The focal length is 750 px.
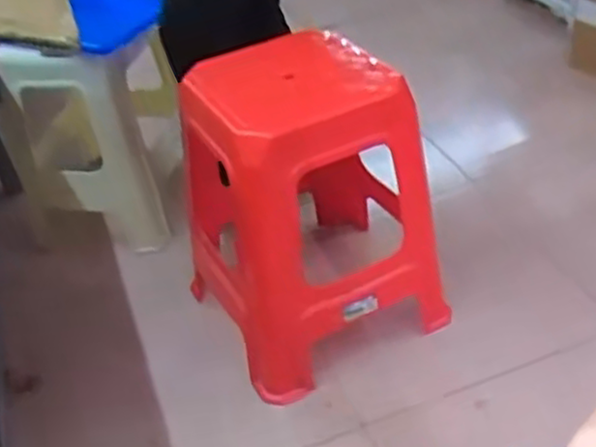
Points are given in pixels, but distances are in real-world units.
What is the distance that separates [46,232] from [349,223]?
0.672m

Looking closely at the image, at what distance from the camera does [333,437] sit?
1.189 metres

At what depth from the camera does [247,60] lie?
120.9 centimetres

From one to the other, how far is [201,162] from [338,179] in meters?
0.318

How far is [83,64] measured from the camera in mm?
1406

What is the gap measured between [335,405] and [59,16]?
0.727 metres

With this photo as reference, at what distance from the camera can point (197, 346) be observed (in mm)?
1453

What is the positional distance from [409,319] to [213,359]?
0.398 m

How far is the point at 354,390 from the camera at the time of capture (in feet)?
4.066

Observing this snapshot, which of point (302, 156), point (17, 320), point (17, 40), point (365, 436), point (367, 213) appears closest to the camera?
point (17, 40)

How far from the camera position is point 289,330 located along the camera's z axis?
1230 millimetres

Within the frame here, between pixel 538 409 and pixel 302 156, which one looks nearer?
pixel 302 156

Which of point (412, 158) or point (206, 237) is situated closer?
point (412, 158)

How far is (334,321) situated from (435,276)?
0.654 ft

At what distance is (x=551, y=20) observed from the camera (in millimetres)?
2261

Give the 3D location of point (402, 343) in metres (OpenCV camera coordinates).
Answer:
(0.183, 0.212, 1.322)

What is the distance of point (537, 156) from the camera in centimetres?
161.5

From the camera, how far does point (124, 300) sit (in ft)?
4.713

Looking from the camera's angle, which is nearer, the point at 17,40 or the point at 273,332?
the point at 17,40

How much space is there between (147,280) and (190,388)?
0.779 feet

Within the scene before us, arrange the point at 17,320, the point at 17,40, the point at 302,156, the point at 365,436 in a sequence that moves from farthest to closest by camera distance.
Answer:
the point at 17,320 > the point at 365,436 > the point at 302,156 > the point at 17,40

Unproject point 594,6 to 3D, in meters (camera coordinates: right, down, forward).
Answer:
(0.729, -0.534, 1.834)

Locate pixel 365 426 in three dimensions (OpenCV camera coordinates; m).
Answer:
(0.107, 0.322, 1.195)
